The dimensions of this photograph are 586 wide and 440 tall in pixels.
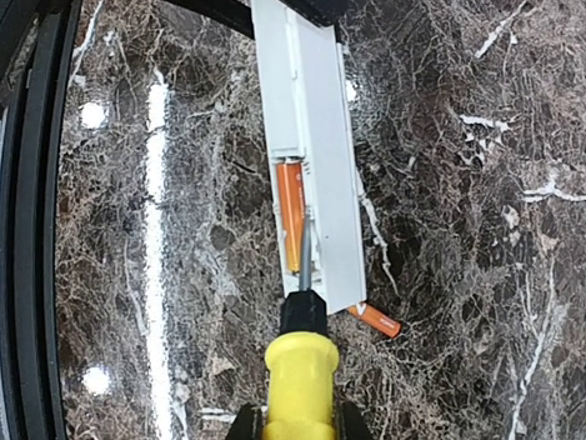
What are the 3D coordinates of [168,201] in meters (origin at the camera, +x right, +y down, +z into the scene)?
(-0.085, -0.012, 0.283)

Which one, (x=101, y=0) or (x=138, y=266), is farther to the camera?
(x=101, y=0)

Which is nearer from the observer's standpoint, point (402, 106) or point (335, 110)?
point (335, 110)

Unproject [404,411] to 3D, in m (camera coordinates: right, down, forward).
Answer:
(0.075, 0.130, 0.264)

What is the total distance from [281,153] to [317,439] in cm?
10.8

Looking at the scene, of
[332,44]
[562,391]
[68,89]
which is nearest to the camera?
[332,44]

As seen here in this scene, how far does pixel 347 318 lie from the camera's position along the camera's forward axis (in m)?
0.272

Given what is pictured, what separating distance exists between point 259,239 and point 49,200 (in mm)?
163

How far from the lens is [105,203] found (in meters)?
0.285

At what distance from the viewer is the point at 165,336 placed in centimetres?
27.4

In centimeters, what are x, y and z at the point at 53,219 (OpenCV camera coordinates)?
(-17.8, 0.1, 28.5)

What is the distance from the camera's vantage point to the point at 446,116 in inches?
11.19

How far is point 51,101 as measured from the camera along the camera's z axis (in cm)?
29.5

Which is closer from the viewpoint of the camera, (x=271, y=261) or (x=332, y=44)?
(x=332, y=44)

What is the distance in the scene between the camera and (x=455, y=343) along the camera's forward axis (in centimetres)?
26.7

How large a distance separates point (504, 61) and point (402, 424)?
276 millimetres

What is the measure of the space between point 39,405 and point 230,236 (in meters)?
0.203

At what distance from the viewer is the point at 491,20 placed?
29.2 cm

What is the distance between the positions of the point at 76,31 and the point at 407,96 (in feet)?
0.888

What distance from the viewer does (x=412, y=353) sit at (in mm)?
268

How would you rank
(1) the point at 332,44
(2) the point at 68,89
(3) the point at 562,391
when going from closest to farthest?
(1) the point at 332,44, (3) the point at 562,391, (2) the point at 68,89

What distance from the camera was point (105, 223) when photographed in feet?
0.929
